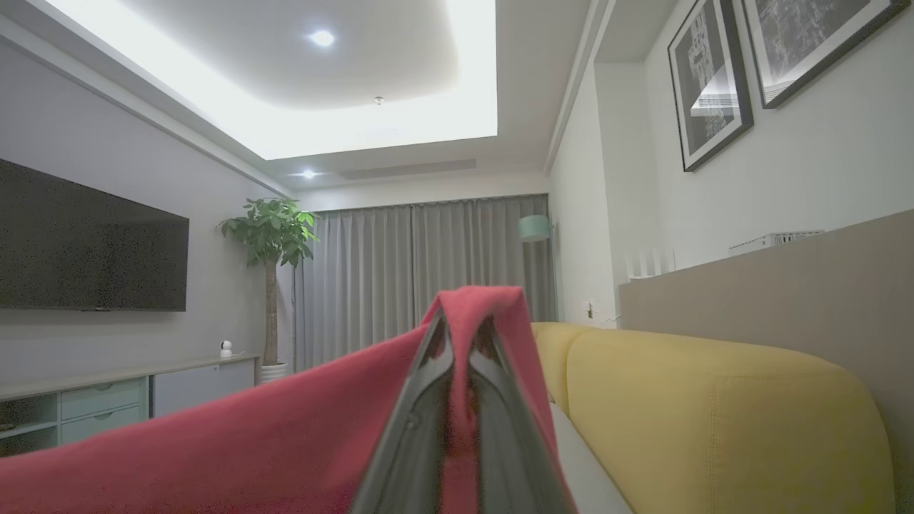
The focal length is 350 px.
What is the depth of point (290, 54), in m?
2.350
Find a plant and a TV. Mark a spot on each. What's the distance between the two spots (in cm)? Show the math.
Plant: pixel (272, 243), depth: about 328.9 cm
TV: pixel (86, 250), depth: about 191.5 cm
Offset across the image: about 42.6 cm
Depth offset = 328.9 - 191.5 = 137.4 cm
Straight-line distance = sqrt(offset across the image^2 + depth offset^2) = sqrt(42.6^2 + 137.4^2) = 143.9 cm
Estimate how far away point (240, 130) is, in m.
3.124
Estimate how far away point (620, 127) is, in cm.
193.2
